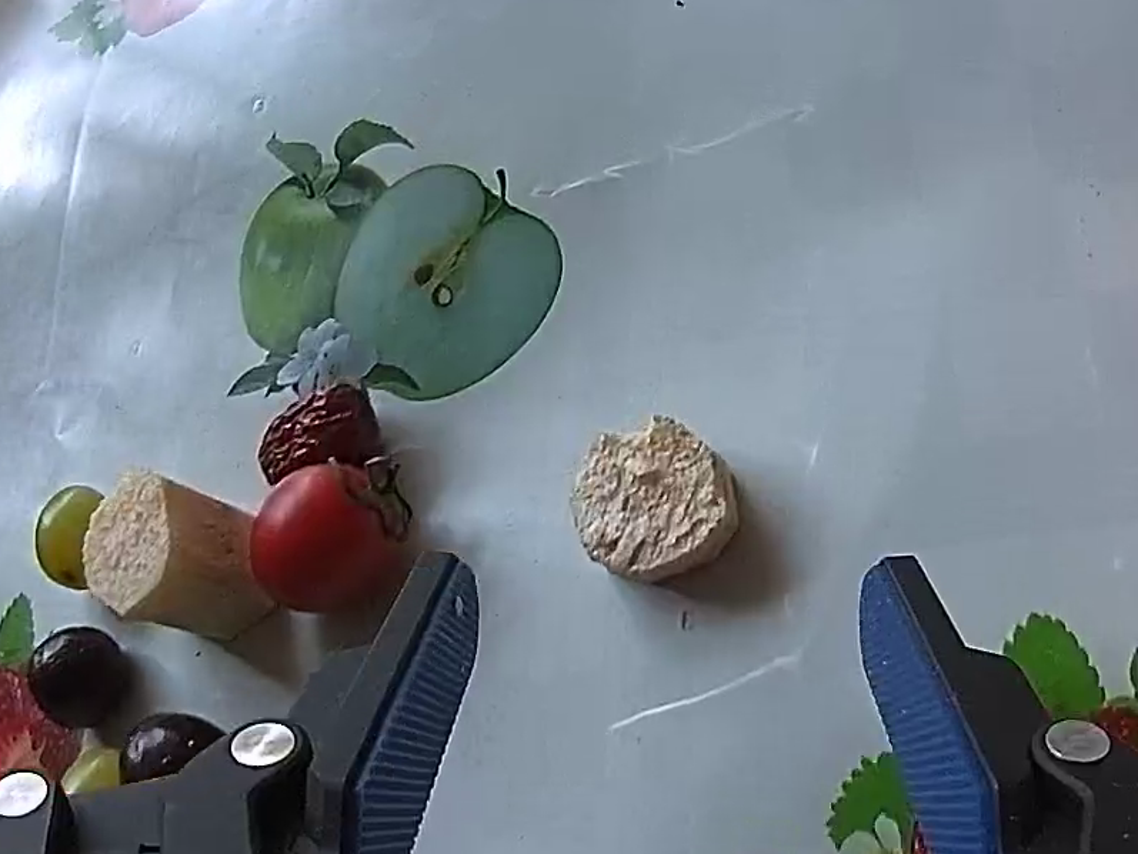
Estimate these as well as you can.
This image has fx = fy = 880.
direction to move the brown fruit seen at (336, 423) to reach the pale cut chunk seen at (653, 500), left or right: right
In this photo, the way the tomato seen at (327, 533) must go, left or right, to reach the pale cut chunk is right.
